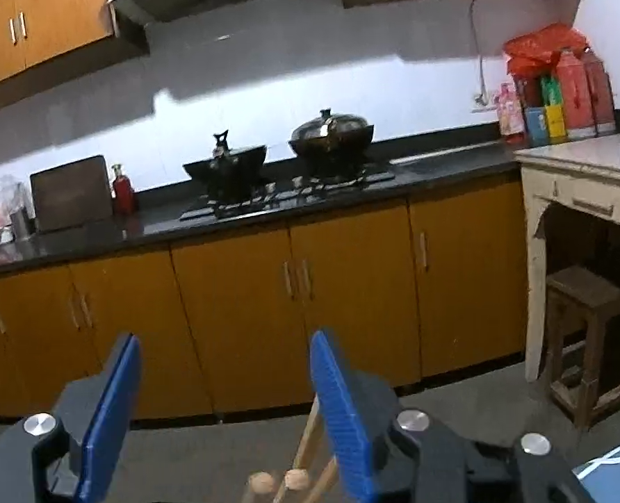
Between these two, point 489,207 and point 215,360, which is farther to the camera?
point 215,360

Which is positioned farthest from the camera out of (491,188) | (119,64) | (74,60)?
(119,64)

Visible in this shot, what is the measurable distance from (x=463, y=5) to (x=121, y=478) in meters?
2.372

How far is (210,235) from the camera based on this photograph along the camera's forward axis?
4.259 ft

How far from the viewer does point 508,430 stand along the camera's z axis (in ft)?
3.851

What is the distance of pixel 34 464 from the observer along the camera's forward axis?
62 millimetres

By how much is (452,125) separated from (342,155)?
0.659 m

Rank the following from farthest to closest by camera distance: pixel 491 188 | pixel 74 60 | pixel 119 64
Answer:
pixel 119 64
pixel 74 60
pixel 491 188

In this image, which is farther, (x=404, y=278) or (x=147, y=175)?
(x=147, y=175)

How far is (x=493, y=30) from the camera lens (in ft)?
5.538

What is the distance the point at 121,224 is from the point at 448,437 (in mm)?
1666

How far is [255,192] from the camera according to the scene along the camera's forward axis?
1498mm

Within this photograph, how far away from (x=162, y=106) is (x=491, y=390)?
174.8 centimetres

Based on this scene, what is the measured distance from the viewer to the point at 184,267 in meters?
1.319

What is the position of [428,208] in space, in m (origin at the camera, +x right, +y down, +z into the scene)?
(0.374, -0.129, 1.305)

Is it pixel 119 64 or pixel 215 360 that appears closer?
pixel 215 360

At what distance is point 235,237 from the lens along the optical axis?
1.303 meters

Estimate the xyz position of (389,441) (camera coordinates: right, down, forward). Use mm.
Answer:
(18, 40, 84)

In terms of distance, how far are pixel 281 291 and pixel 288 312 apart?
0.075m

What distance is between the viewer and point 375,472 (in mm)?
76

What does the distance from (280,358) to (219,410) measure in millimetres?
318

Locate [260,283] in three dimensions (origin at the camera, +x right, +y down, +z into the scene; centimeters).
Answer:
(-15.3, 10.2, 134.5)

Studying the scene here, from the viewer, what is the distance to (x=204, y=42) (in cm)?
166.0
